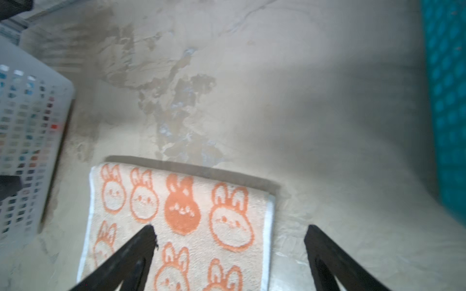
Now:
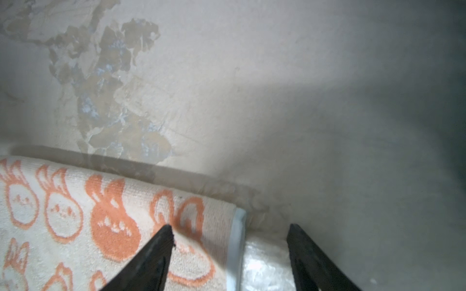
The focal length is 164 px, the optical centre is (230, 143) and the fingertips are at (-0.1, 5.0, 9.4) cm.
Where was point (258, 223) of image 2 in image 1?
[283, 206]
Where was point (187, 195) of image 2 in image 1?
[236, 185]
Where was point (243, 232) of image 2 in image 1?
[274, 212]
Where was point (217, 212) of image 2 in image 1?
[257, 195]
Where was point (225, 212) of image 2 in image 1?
[262, 196]
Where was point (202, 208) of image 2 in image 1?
[247, 193]
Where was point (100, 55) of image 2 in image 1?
[175, 96]
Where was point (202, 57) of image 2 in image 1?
[244, 98]
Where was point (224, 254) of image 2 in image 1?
[261, 227]
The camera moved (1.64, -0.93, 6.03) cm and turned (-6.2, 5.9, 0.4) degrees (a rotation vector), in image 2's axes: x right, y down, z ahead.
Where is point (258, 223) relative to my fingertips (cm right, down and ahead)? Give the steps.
Same point in image 1: (283, 206)
Lens distortion: small
With the camera's turn undone = (283, 206) rotated by (6.2, -5.9, -0.4) degrees = (264, 185)
Shift in y = 185 - 223 = -38 px
Pixels from centre = 185 - 143 = 42 px
Depth = (focal length * move down - pixels from centre * move ahead) / shift = (164 * (-0.93) - 42 * 6.03) / (-38) = (-152.52 - 253.26) / (-38) = -405.78 / (-38) = 10.7 cm
Right of the camera: about 1.8 cm
Down from the camera: about 4.9 cm
Offset = (right, down, depth) - fingertips = (1.8, 4.9, 10.7) - (-0.1, 5.0, 9.4) = (1.9, -0.1, 1.3) cm
Between the fingers? maybe
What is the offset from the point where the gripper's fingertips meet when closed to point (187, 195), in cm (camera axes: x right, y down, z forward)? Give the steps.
Same point in image 1: (236, 185)
Lens distortion: small
With the camera's turn undone = (236, 185) rotated by (6.2, -5.9, -0.4) degrees = (219, 167)
Shift in x = 219 - 187 = 32 px
Pixels from centre = 219 - 230 = -11 px
Depth = (focal length * move right - pixels from centre * move ahead) / shift = (164 * 1.64 - (-11) * 6.03) / 32 = (268.96 - (-66.33)) / 32 = 335.29 / 32 = 10.5 cm
Right of the camera: about -2.8 cm
Down from the camera: about 3.1 cm
Offset = (right, down, depth) - fingertips = (-2.8, 3.1, 10.5) - (-0.1, 5.0, 9.4) = (-2.7, -1.9, 1.1) cm
Between the fingers? no
